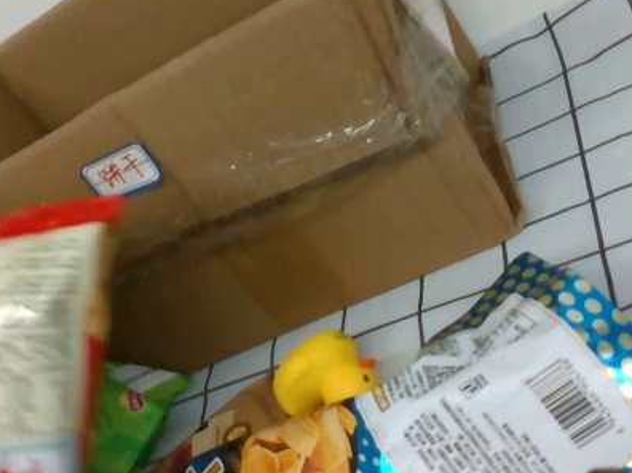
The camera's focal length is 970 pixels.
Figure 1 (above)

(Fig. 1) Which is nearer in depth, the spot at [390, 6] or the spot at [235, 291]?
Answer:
The spot at [390, 6]
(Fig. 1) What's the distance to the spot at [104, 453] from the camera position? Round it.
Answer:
51 centimetres
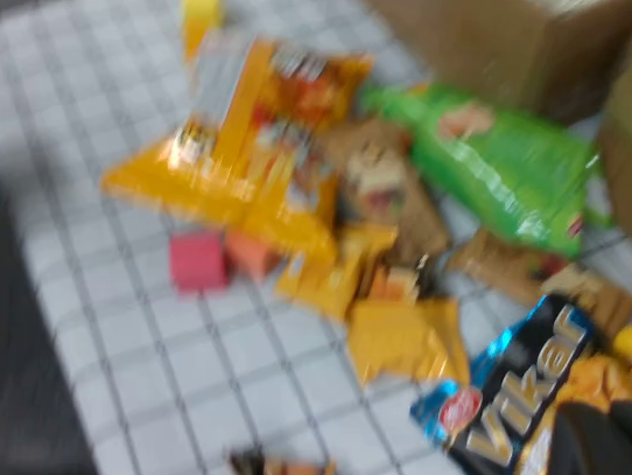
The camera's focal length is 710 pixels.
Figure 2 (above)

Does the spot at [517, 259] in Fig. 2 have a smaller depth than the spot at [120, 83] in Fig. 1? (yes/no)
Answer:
Yes
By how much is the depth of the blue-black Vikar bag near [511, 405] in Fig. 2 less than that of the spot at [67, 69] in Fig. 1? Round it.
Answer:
16 centimetres
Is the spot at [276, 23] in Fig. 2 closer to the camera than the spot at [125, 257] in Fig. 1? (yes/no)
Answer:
No
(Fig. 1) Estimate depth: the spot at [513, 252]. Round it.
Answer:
52 centimetres
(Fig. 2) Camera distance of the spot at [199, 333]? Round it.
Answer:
53 centimetres
